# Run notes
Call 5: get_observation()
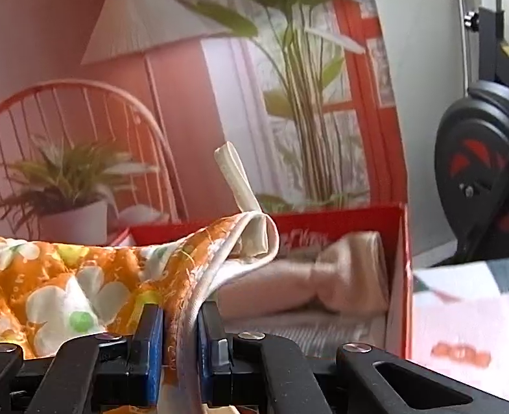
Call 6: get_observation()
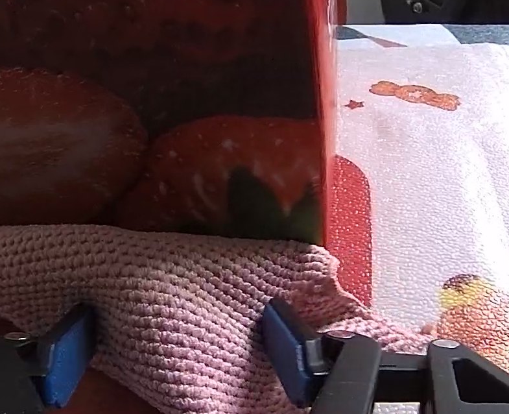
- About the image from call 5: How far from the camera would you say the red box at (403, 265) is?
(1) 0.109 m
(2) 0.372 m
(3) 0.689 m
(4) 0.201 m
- 2
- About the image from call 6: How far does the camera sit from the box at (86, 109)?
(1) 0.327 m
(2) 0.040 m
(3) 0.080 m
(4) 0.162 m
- 4
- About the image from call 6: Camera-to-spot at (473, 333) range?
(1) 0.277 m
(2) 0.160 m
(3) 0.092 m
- 2
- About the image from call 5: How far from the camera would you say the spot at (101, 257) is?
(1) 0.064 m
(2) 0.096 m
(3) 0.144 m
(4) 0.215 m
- 4
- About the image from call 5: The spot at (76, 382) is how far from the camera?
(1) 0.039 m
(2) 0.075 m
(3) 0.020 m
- 2
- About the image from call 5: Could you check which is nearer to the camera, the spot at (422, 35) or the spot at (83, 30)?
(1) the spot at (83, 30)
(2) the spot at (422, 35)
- 1
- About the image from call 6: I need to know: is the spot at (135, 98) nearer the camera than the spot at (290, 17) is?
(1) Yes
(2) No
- 2
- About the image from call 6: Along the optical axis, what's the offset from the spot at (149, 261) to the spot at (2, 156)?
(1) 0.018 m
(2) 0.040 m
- 2
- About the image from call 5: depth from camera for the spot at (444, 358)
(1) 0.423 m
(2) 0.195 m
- 1
